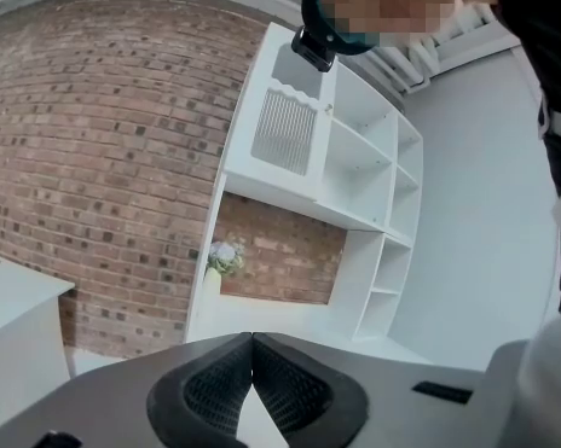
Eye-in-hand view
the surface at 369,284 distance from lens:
727 millimeters
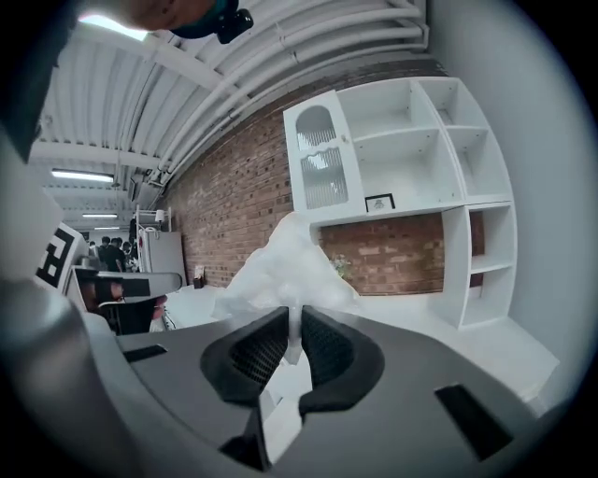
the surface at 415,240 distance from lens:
629 millimeters
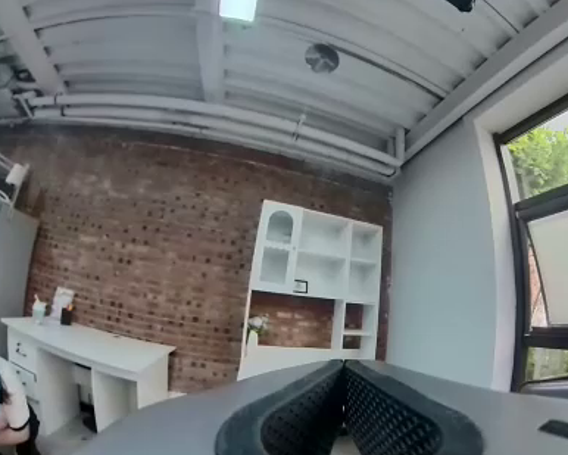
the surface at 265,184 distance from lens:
1999 millimeters
